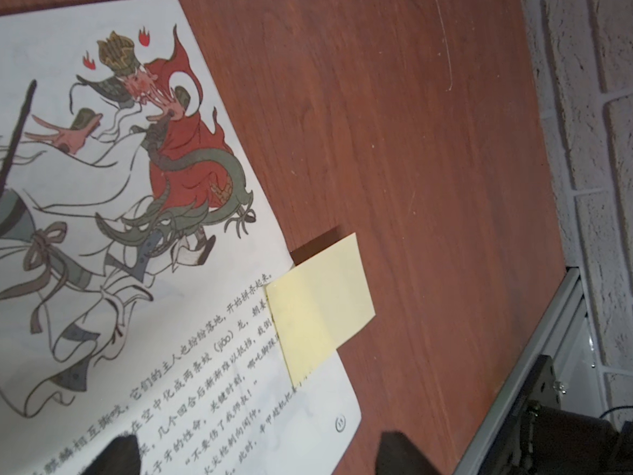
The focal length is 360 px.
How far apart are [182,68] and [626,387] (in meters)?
0.759

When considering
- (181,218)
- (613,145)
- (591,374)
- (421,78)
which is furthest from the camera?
(591,374)

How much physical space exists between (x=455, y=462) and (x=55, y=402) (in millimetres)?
309

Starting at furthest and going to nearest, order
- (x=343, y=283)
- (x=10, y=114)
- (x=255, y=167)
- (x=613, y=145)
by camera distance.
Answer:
(x=613, y=145) → (x=343, y=283) → (x=255, y=167) → (x=10, y=114)

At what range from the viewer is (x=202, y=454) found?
0.148 m

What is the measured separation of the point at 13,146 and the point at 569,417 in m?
0.467

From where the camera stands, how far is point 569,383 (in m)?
0.511

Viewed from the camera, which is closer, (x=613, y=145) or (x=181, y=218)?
(x=181, y=218)

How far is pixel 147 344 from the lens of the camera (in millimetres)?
133

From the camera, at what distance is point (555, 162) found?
1.830 ft

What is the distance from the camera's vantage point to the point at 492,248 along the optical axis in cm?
39.1

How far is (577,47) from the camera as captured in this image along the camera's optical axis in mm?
501

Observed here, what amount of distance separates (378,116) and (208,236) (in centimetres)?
15.7

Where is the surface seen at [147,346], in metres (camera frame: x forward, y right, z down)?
(0.133, -0.066, 0.040)

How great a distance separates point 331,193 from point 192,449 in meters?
0.143

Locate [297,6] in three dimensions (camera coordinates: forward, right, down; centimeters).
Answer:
(20.5, -1.2, -12.4)

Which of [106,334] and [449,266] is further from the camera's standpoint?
[449,266]

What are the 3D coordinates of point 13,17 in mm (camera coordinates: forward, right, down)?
(107, -102, -69)

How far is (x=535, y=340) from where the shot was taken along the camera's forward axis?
1.507 feet

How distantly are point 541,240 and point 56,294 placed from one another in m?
0.542

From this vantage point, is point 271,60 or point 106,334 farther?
point 271,60

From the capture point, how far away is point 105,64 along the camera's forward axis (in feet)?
0.416

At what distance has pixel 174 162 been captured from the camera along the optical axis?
14.5 centimetres
